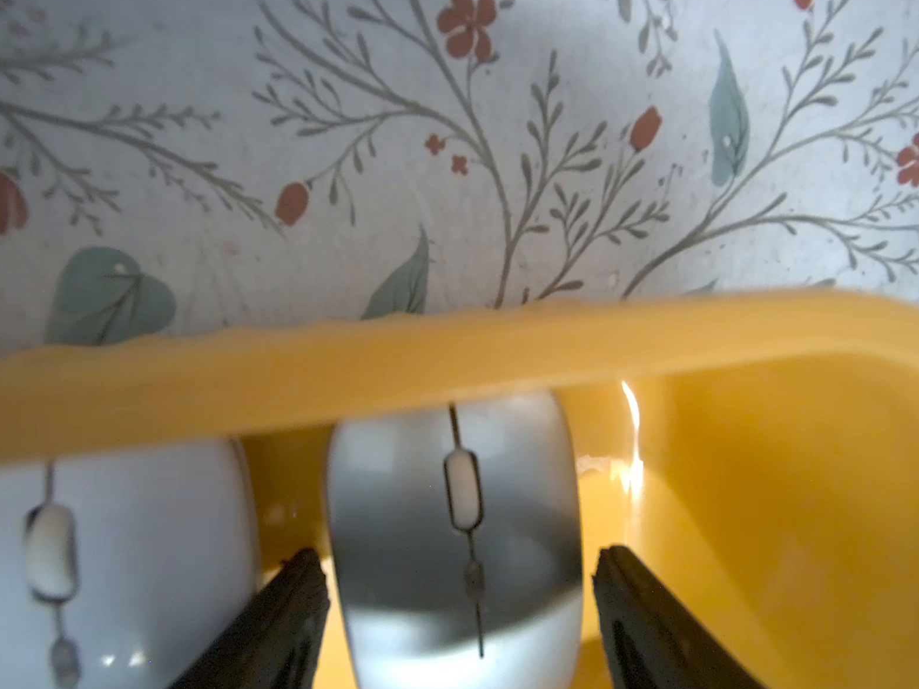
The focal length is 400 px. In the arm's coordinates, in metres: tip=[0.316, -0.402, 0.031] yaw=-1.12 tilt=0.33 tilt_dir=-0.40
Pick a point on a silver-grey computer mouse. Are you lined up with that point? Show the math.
Silver-grey computer mouse: pixel (443, 540)
Where the gripper would land: (456, 567)
Offset right in the picture ≈ -0.005 m
Offset up in the picture ≈ 0.019 m
Picture right, in the arm's axes = (cos(yaw), sin(yaw)) = (cos(-1.12), sin(-1.12)) = (0.436, -0.900)
Picture up, in the arm's axes = (-sin(yaw), cos(yaw)) = (0.900, 0.436)
Move = offset right · picture right + offset up · picture up = -0.005 · (0.436, -0.900) + 0.019 · (0.900, 0.436) = (0.015, 0.013) m
New position = tip + move = (0.316, -0.402) + (0.015, 0.013) = (0.331, -0.389) m
Length of the move = √(0.015² + 0.013²) = 0.01985 m
Lined up (within 0.02 m)? 0.01985 < 0.02, so yes
